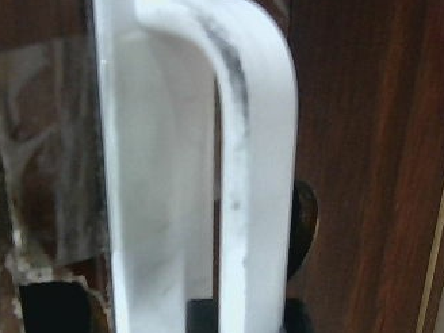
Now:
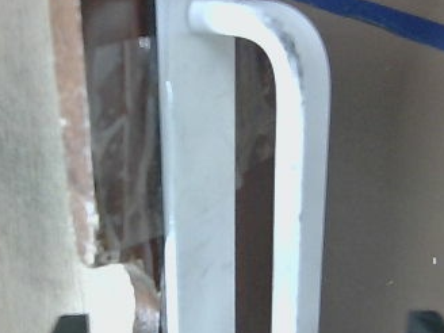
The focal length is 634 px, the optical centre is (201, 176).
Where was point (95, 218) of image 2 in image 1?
moved
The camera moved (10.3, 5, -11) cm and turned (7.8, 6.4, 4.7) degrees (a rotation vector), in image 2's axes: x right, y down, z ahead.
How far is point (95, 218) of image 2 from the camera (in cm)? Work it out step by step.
Match in image 1: it moved, so can't triangulate
Estimated depth ≈ 14.1 cm
